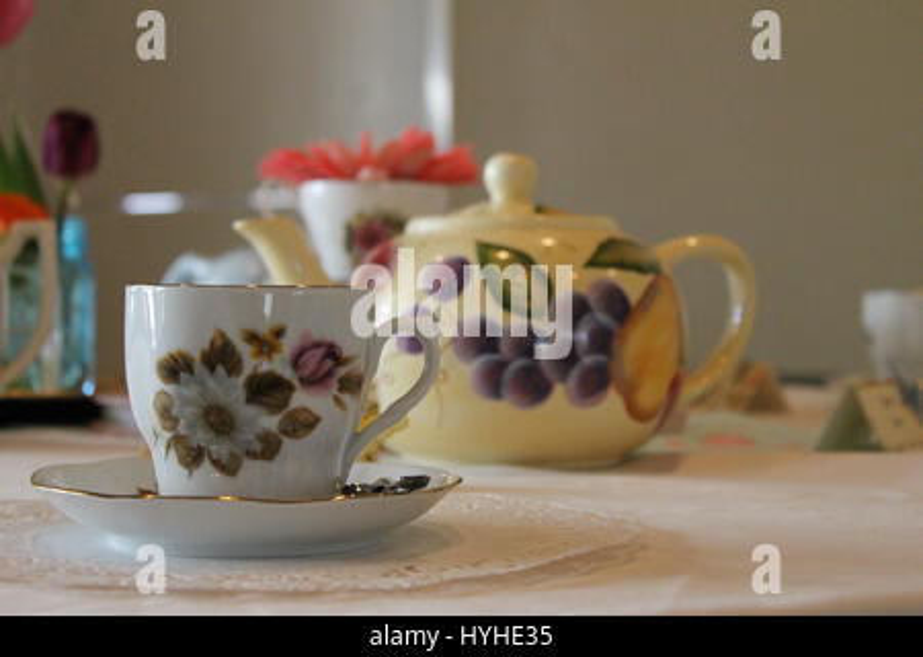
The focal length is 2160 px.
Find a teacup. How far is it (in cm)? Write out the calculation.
Location: (253, 389)
Endpoints: (130, 372), (413, 405)
Span in the image = √((413 - 130)² + (405 - 372)²) = 285 px
Actual span ≈ 9.9 cm
Distance = focal length × actual span / span in the image = 2160 × 9.9 / 285 = 75.0 cm
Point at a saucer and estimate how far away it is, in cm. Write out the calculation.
Location: (234, 516)
Endpoints: (33, 483), (431, 508)
Span in the image = √((431 - 33)² + (508 - 483)²) = 399 px
Actual span ≈ 13.0 cm
Distance = focal length × actual span / span in the image = 2160 × 13.0 / 399 = 70.4 cm
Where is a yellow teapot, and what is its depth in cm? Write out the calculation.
Location: (511, 364)
Endpoints: (236, 228), (737, 356)
Span in the image = √((737 - 236)² + (356 - 228)²) = 517 px
Actual span ≈ 23.1 cm
Distance = focal length × actual span / span in the image = 2160 × 23.1 / 517 = 96.5 cm
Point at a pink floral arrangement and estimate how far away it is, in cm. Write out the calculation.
Location: (372, 161)
Endpoints: (261, 163), (472, 159)
Span in the image = √((472 - 261)² + (163 - 159)²) = 211 px
Actual span ≈ 12.2 cm
Distance = focal length × actual span / span in the image = 2160 × 12.2 / 211 = 124.9 cm
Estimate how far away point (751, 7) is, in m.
1.315
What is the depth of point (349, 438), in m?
0.772
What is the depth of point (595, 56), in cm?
162.6
